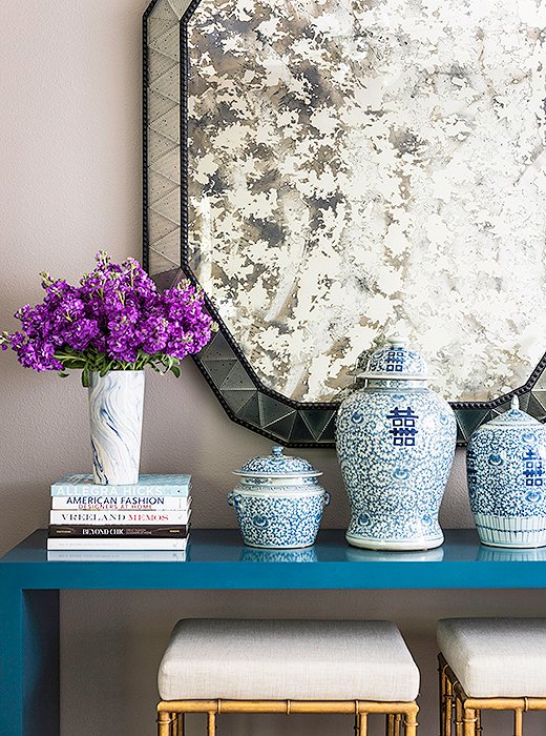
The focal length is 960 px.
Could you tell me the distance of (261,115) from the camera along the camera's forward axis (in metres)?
2.22

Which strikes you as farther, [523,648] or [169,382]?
[169,382]

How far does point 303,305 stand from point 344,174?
0.32 meters

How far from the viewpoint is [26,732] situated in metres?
1.85

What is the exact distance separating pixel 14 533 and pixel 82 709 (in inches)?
17.4

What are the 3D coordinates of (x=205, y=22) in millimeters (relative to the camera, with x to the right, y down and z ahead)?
(-157, -801, 2223)

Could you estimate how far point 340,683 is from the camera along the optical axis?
177 centimetres

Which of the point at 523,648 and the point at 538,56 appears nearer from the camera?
the point at 523,648

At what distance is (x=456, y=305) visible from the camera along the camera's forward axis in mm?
2238

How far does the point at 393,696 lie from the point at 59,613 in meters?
0.87

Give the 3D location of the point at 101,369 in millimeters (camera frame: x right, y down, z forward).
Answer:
(-356, 3, 1987)

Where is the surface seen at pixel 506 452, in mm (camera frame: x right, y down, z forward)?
(476, 172, 1951)

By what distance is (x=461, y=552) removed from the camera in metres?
1.95

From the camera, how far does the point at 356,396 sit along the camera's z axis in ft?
6.58

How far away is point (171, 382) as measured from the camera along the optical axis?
226 centimetres

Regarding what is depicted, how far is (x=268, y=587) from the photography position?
1838 mm

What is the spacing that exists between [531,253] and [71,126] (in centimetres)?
112

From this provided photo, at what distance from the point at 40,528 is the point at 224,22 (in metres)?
1.26

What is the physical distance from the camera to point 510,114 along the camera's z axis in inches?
88.2

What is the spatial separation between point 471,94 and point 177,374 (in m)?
0.95

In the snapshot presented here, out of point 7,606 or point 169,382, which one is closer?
point 7,606
